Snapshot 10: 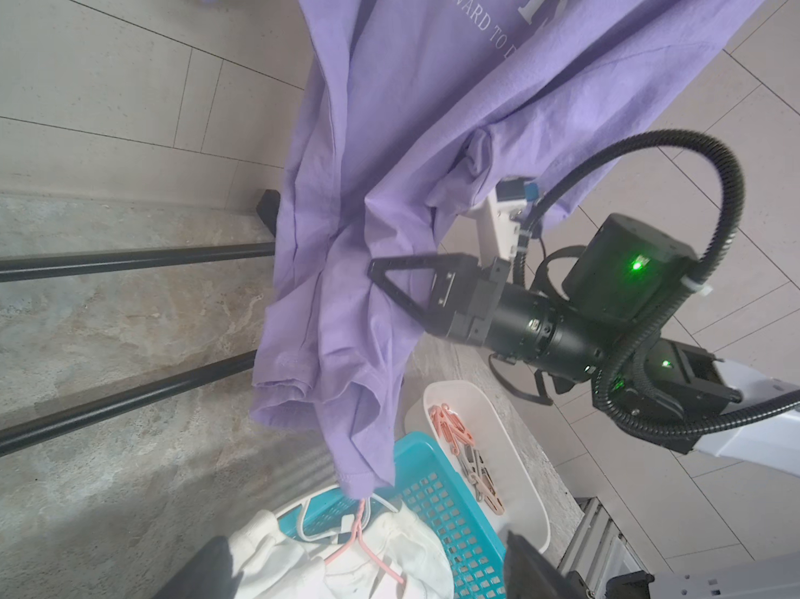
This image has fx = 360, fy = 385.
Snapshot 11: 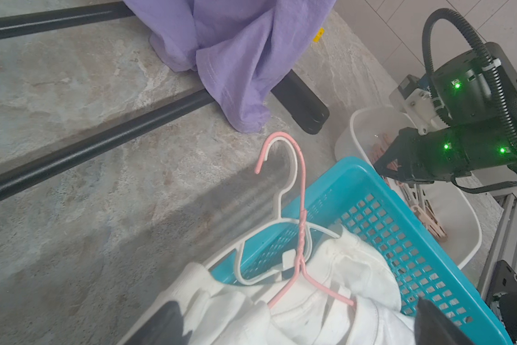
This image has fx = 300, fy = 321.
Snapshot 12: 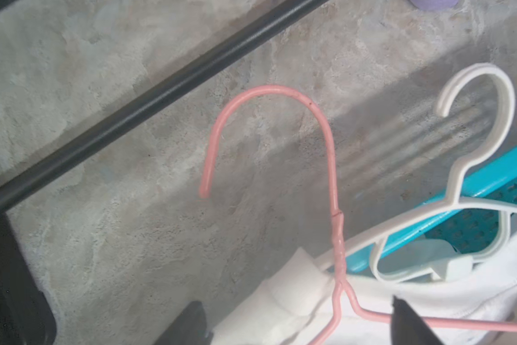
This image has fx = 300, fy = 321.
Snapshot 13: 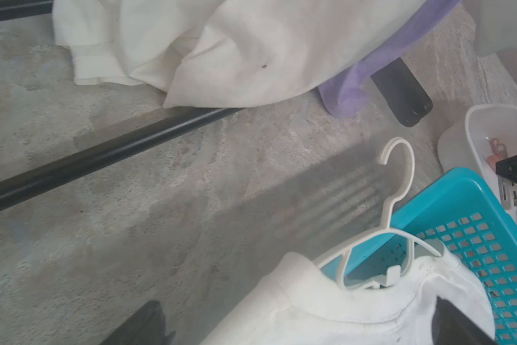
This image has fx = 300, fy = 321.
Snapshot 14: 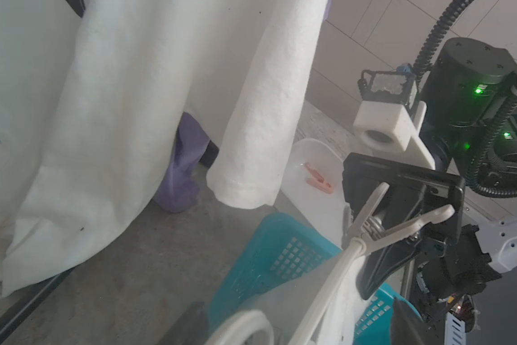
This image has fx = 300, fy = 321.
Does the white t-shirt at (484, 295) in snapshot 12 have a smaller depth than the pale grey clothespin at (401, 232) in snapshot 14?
Yes.

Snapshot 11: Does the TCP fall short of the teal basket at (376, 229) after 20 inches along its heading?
No.

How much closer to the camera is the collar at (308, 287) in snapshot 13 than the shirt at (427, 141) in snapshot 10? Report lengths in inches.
3.3 inches.

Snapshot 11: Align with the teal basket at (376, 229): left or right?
Right.

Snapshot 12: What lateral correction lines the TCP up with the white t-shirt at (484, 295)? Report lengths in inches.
Right: 4.1 inches.

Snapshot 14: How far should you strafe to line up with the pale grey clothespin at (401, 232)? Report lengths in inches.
Right: 2.8 inches.

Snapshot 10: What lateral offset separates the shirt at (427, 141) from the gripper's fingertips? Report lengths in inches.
Right: 1.6 inches.

